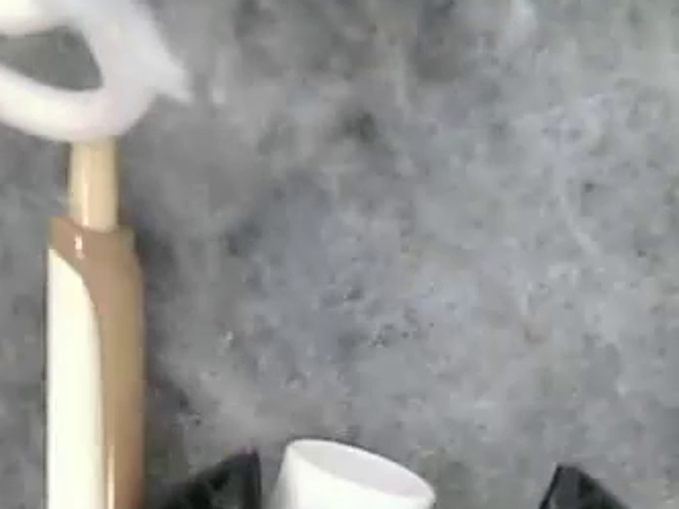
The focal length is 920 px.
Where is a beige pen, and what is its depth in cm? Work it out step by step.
Pixel: (95, 274)
Edges: (48, 355), (142, 355)
Span in pixels = 142 - 48 = 94 px
Real span ≈ 1.2 cm
Distance from the camera = focal length · real span / span in pixels = 920 · 1.2 / 94 = 11.7 cm
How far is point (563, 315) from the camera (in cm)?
13.0
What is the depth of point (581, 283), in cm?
12.9
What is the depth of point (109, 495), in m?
0.124
